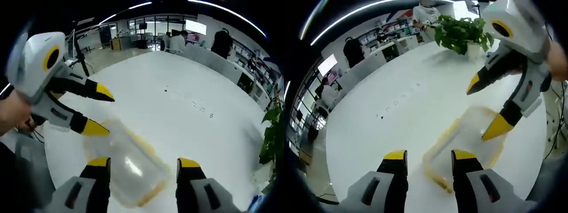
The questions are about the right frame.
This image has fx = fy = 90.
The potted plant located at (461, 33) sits 338 mm from the camera.
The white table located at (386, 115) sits 330 mm from the camera.
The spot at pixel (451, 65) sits 470 mm from the camera.
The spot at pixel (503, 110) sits 88 mm from the camera.
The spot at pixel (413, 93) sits 374 mm from the camera.
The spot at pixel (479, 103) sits 281 mm from the camera.
